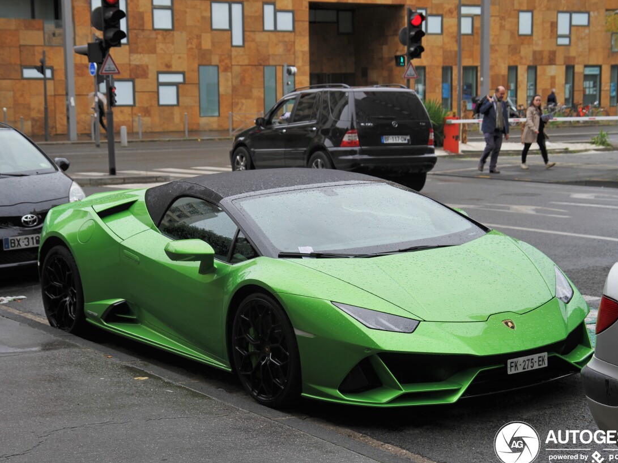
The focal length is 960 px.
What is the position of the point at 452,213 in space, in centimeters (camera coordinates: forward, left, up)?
(619, -93, 12)

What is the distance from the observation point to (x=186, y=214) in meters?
5.98

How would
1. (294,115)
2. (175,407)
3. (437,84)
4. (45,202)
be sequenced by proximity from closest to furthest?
(175,407), (45,202), (294,115), (437,84)

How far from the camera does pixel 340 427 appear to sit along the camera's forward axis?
15.4 feet

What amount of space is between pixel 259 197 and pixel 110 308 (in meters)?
1.33

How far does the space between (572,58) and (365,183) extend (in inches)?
2122

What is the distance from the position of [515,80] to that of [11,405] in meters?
53.7

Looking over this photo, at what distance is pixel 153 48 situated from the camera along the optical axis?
4540cm

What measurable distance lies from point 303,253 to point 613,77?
5726 centimetres

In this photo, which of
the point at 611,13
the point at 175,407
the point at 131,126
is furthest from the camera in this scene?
the point at 611,13

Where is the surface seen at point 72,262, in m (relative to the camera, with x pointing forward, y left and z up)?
(6.71, 1.66, -0.22)

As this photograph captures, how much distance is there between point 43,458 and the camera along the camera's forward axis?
4.07 meters

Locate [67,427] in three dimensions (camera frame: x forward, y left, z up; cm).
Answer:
(448, 113, -92)

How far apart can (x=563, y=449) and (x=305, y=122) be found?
13.1 meters

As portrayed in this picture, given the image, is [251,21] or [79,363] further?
[251,21]

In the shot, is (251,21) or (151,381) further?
(251,21)

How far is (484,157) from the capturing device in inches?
842

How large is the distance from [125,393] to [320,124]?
11.9 meters

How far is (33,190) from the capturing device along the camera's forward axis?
9333 millimetres

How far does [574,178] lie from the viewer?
19161mm

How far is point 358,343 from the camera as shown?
4.48 metres

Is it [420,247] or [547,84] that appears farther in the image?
[547,84]

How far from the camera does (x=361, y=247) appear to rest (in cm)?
536
